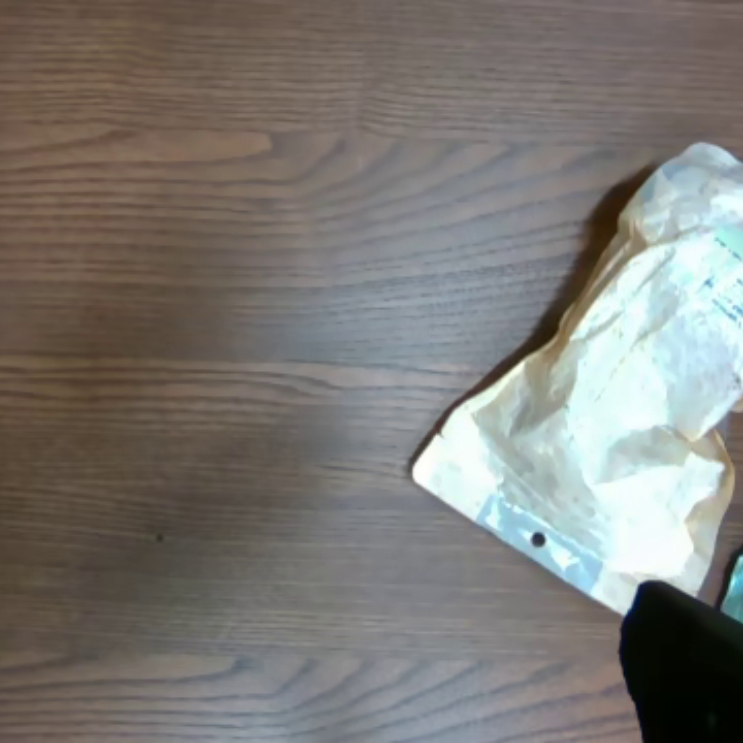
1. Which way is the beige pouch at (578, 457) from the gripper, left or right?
The answer is right.
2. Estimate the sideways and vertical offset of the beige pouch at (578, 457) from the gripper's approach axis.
You'd move 13.9 centimetres right and 11.1 centimetres down.
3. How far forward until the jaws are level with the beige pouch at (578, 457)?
Something like 20.9 centimetres.
